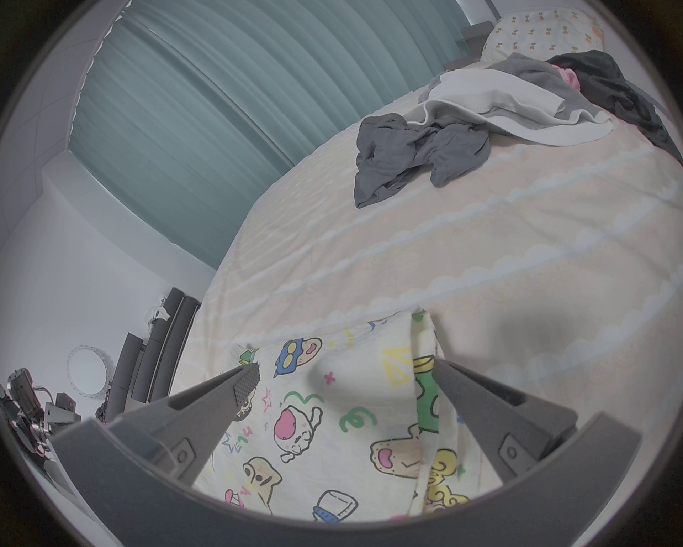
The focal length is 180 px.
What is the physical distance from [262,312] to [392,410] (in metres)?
0.27

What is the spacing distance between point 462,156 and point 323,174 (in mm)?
451

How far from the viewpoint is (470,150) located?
175mm

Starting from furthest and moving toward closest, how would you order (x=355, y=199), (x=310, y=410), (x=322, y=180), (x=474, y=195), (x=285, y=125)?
(x=285, y=125)
(x=322, y=180)
(x=355, y=199)
(x=474, y=195)
(x=310, y=410)

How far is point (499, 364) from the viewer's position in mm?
90

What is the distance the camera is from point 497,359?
0.09 metres

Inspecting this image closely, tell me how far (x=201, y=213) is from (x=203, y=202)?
0.441 ft

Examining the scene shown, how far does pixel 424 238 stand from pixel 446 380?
0.478 ft

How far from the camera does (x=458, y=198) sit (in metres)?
0.18

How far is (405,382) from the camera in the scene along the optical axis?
0.283 ft

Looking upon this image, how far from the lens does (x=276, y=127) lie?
1014 millimetres

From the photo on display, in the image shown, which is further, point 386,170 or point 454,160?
point 386,170

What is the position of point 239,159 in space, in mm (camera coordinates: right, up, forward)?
(-772, 865, 1150)

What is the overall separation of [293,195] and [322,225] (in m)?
0.36

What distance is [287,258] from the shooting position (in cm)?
35.4

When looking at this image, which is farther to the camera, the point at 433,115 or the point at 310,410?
the point at 433,115

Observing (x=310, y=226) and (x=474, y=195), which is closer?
(x=474, y=195)

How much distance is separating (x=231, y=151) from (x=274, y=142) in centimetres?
34.5

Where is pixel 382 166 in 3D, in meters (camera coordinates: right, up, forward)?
(0.063, 0.162, 0.249)

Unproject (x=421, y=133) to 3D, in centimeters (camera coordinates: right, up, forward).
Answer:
(11.5, 20.1, 21.1)

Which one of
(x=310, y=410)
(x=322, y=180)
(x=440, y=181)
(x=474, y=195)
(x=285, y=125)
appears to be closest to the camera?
(x=310, y=410)

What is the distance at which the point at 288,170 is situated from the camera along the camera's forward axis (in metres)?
1.26

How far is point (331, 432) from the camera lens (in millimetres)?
89
